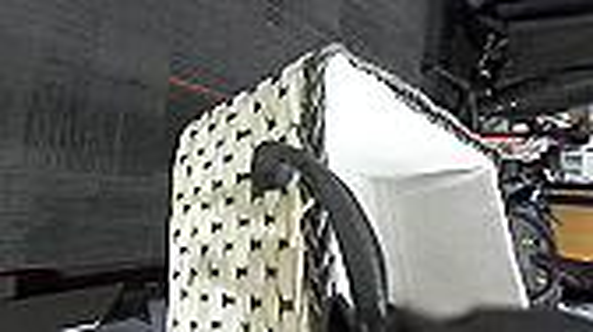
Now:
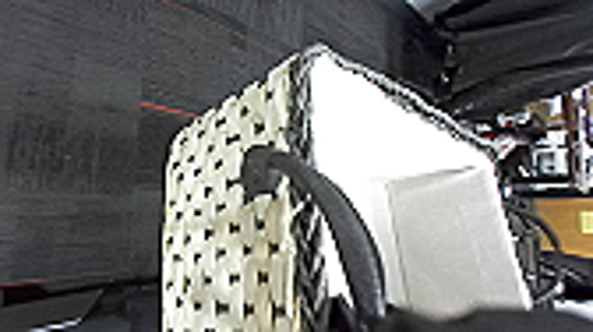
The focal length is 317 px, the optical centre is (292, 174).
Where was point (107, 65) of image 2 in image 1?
[135, 33]
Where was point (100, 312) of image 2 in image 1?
[121, 311]
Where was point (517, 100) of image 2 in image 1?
[567, 102]
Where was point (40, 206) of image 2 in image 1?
[59, 186]
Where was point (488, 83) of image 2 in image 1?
[540, 80]
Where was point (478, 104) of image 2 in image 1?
[522, 102]
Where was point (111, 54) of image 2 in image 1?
[139, 22]
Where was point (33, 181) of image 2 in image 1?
[52, 159]
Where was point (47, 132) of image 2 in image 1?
[68, 105]
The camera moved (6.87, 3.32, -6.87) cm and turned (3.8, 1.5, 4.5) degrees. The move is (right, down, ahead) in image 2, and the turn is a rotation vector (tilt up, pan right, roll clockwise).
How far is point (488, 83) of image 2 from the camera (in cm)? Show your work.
Same point in image 1: (540, 80)
Lens distortion: small
Without the rotation = (540, 80) rotated by (-3.8, -1.5, -4.5) degrees = (515, 86)
Parallax in x = 515 - 488 = 27 px
Pixels from centre = 515 - 292 = 223 px
Depth = (focal length * move right - pixels from centre * move ahead) / parallax = (317 * 6.87 - 223 * (-6.87)) / 27 = (2177.79 - (-1532.01)) / 27 = 3709.8 / 27 = 137.4 cm
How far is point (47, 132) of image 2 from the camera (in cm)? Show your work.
Same point in image 1: (68, 105)
Lens distortion: small
Without the rotation = (68, 105) rotated by (-3.8, -1.5, -4.5) degrees = (54, 144)
Parallax in y = 144 - 132 = 12 px
Pixels from centre = 144 - 174 = -30 px
Depth = (focal length * move down - pixels from centre * move ahead) / parallax = (317 * 3.32 - (-30) * (-6.87)) / 12 = (1052.44 - 206.1) / 12 = 846.34 / 12 = 70.5 cm
